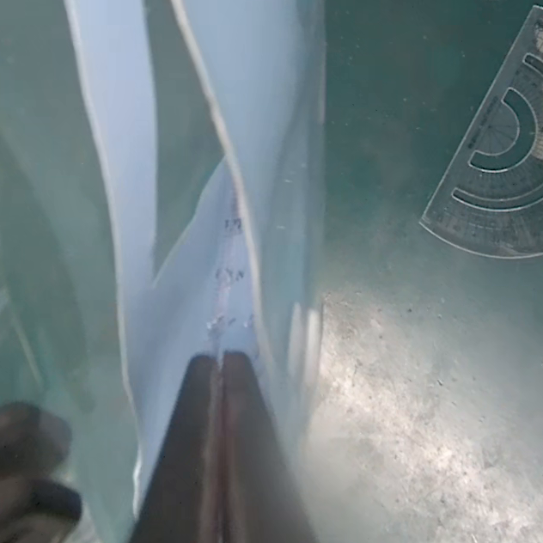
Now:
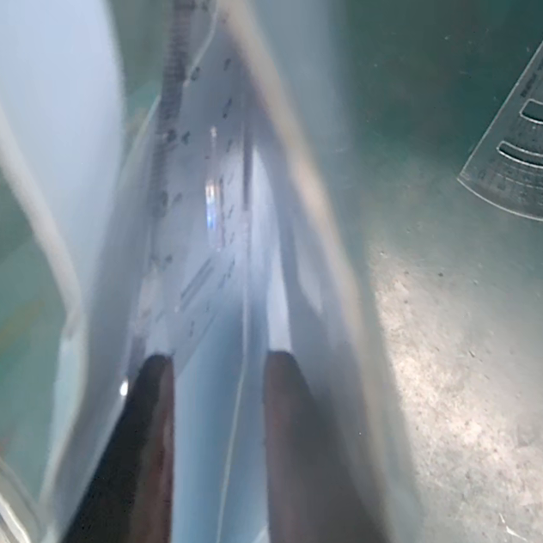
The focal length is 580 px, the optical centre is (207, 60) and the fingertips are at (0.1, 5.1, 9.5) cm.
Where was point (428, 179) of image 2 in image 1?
[395, 223]
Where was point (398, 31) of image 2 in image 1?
[364, 94]
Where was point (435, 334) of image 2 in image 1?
[407, 366]
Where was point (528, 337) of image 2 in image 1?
[488, 363]
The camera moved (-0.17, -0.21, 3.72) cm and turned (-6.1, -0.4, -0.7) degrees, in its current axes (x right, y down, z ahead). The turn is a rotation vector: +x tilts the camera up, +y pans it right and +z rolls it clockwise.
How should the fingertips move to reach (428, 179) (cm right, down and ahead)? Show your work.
Match in image 1: (395, 223)
Lens distortion: small
With the camera's turn undone = (395, 223) rotated by (6.1, 0.4, 0.7) degrees = (393, 161)
Disparity in x = 393 - 428 = -35 px
Pixels from centre = 393 - 207 = 186 px
Depth = (focal length · move right - pixels from centre · move ahead) / disparity = (580 · (-0.17) - 186 · 3.72) / (-35) = (-98.6 - 691.92) / (-35) = -790.52 / (-35) = 22.6 cm
Right of the camera ≈ 8.6 cm
Down from the camera ≈ 4.3 cm
Offset = (right, down, depth) - fingertips = (8.6, 4.3, 22.6) - (0.1, 5.1, 9.5) = (8.5, -0.8, 13.1) cm
Would closing now pinch that exact spot? no
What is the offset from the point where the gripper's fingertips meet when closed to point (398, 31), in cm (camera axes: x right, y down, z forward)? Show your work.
Match in image 1: (364, 94)
Lens distortion: small
With the camera's turn undone = (364, 94) rotated by (6.1, 0.4, 0.7) degrees = (368, 34)
Disparity in x = 368 - 398 = -30 px
Pixels from centre = 368 - 207 = 161 px
Depth = (focal length · move right - pixels from centre · move ahead) / disparity = (580 · (-0.17) - 161 · 3.72) / (-30) = (-98.6 - 598.92) / (-30) = -697.52 / (-30) = 23.3 cm
Right of the camera = (x - centre x) · depth / focal length = (398 - 207) · 23.3 / 580 = 7.7 cm
Down from the camera = (y - centre y) · depth / focal length = (31 - 60) · 23.3 / 580 = -1.2 cm
Offset = (right, down, depth) - fingertips = (7.7, -1.2, 23.3) - (0.1, 5.1, 9.5) = (7.6, -6.3, 13.8) cm
Would closing now pinch that exact spot? no
